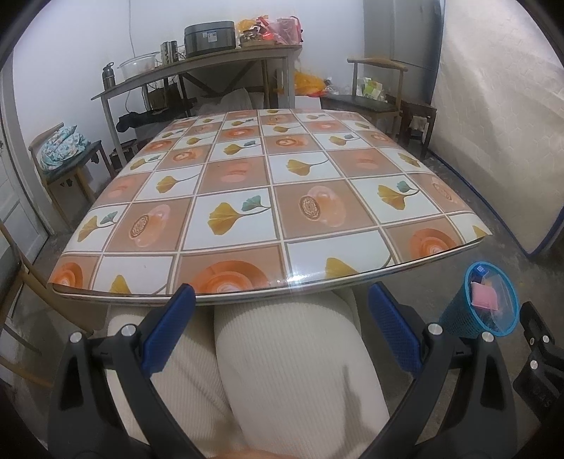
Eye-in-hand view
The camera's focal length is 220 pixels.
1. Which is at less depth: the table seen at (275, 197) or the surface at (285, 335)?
the surface at (285, 335)
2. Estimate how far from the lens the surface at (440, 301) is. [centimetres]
59.7 centimetres
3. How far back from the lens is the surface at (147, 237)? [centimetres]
20.4 centimetres
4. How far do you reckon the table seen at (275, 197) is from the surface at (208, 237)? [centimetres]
9.0 centimetres
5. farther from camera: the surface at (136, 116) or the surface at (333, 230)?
the surface at (136, 116)
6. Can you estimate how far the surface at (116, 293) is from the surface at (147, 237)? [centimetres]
7.3 centimetres
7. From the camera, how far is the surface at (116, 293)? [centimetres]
15.1 centimetres
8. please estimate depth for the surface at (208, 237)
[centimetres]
20.4 centimetres
